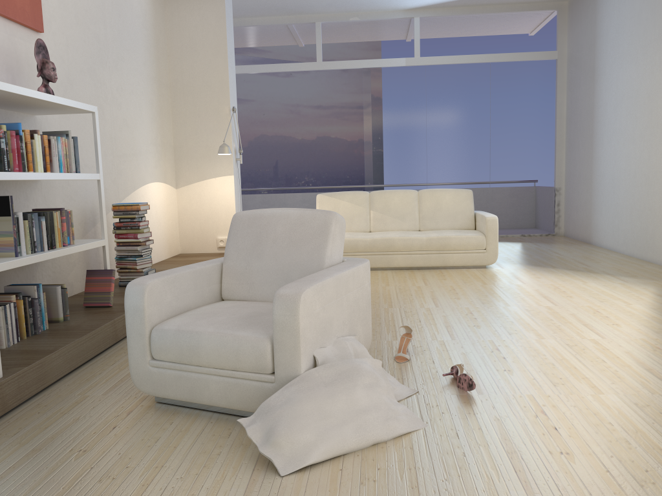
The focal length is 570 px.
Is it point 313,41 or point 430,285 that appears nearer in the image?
point 430,285

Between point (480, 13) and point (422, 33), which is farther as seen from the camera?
point (422, 33)

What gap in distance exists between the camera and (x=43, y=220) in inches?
134

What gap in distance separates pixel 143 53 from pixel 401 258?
11.4 feet

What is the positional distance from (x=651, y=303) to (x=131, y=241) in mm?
4132

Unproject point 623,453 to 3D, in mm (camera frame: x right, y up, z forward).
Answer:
(1045, -733, 2049)

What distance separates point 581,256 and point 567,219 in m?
2.29

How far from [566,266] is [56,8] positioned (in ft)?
17.5

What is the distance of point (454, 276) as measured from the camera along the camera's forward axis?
5.74 meters

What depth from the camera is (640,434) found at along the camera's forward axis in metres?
2.19

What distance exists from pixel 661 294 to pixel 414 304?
2008mm

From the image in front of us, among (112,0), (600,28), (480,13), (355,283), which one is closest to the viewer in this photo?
(355,283)

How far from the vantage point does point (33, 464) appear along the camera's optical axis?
2.10 m

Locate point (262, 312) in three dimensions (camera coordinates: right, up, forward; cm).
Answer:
(-32, -30, 268)

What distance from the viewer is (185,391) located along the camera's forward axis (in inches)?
100

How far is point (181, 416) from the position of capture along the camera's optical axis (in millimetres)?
2486

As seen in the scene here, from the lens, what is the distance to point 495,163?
911 centimetres

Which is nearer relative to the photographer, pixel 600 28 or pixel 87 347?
pixel 87 347

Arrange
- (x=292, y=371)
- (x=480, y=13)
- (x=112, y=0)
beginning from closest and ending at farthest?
(x=292, y=371) → (x=112, y=0) → (x=480, y=13)

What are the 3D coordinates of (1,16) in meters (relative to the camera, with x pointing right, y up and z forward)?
(-2.12, 1.49, 3.69)

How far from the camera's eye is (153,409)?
8.47 feet

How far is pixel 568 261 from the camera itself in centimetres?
646

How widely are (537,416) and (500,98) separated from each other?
749 cm
